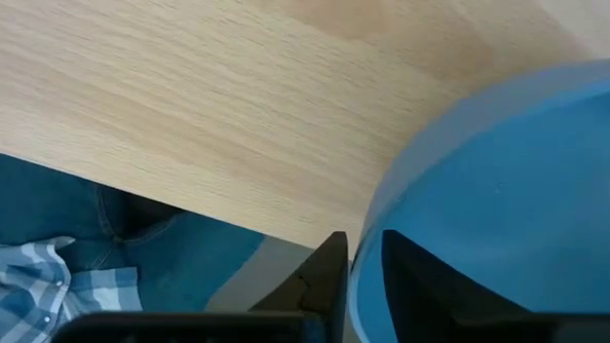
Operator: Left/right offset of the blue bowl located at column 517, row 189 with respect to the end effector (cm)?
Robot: Right: 7.0 cm.
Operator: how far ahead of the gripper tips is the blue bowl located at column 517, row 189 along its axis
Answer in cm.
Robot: About 3.7 cm.
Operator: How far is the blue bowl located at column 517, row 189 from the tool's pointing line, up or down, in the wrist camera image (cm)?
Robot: Up: 0.5 cm.
